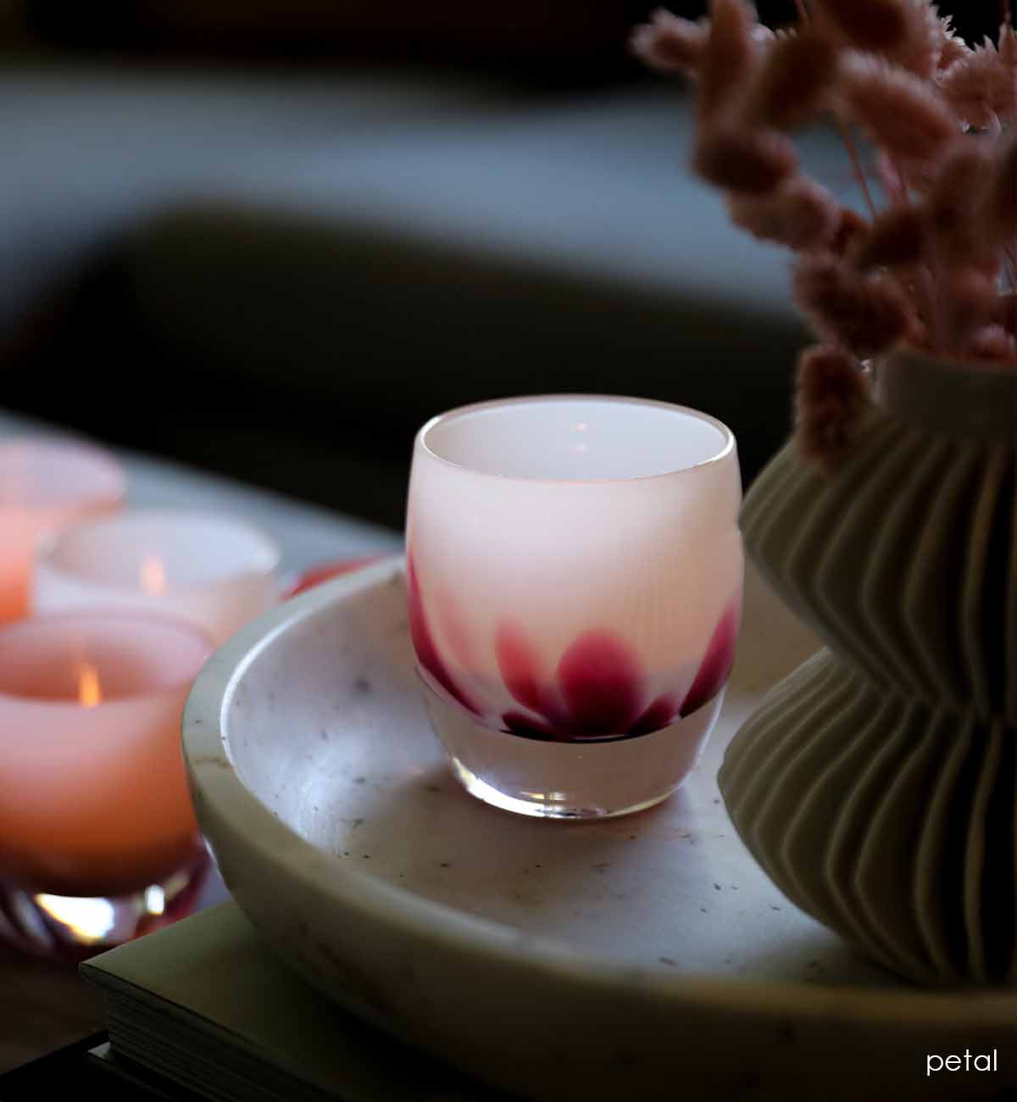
(1) What is the true length of the rim of glass votive at <576, 397>, not its size in pixels? I need it in inches.
Solution: 2.7 inches
(2) Which is closer: the clear glass base of votive at <571, 764>, the pink votive candle at <161, 568>?
Solution: the clear glass base of votive
(3) Does the glass votive candle holder at <572, 598> fit in 1 inch of space side to side? Return a boolean.
Solution: false
(4) Depth reading at the glass votive candle holder at <572, 598>? I need it in inches.
Solution: 18.8 inches
(5) From the camera, how far is the rim of glass votive at <576, 397>? I need it in inches.
Solution: 20.9 inches
